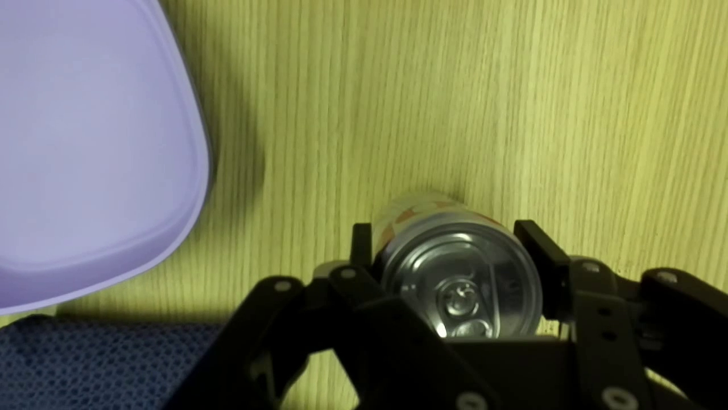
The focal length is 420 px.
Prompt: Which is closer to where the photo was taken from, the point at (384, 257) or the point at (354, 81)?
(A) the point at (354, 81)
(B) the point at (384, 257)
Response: B

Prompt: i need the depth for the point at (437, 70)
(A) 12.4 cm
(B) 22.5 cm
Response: B

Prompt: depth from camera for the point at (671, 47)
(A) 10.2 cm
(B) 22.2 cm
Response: B

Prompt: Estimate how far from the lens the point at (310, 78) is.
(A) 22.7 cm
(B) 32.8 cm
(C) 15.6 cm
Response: A

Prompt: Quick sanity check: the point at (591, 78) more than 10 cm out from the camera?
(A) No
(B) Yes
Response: B

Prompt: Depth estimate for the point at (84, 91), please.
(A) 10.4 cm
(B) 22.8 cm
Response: B

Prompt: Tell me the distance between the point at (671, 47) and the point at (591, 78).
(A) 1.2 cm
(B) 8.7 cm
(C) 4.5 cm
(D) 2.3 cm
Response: C

